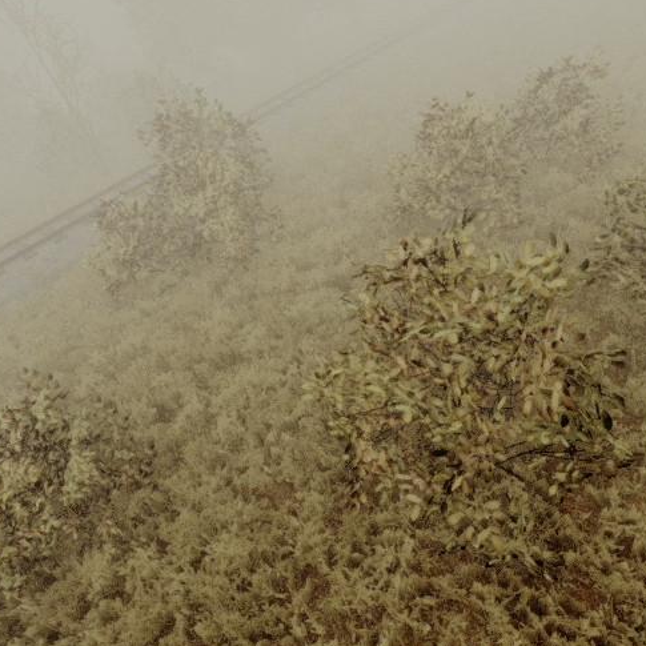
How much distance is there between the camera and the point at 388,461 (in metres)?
5.30

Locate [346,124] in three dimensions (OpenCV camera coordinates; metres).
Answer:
(0.83, -7.25, 15.20)

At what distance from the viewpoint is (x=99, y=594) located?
522cm

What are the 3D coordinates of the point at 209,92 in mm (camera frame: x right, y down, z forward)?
(-7582, -15360, 27203)

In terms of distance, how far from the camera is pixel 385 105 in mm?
16167

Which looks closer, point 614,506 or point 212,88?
point 614,506

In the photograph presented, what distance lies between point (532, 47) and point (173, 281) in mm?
16374

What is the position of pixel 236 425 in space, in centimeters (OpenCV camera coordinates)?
(-138, 159, 672)

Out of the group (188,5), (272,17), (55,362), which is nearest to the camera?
(55,362)

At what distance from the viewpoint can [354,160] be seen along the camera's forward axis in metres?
12.6

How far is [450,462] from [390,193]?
7.95 m

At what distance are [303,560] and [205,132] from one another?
9815 mm

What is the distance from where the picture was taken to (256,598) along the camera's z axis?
485 centimetres

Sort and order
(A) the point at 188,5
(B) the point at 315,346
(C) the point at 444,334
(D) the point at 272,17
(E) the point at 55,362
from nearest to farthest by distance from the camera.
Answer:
(C) the point at 444,334, (B) the point at 315,346, (E) the point at 55,362, (A) the point at 188,5, (D) the point at 272,17

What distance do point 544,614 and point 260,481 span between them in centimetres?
340

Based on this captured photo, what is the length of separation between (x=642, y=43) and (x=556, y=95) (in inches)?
335

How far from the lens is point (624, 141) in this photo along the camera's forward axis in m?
9.04

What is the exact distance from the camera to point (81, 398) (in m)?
8.03

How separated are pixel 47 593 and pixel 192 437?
7.95 feet

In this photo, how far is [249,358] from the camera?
25.2 ft

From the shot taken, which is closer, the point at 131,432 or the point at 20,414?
the point at 20,414

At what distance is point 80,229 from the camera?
13.6m

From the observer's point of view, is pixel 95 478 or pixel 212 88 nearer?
pixel 95 478
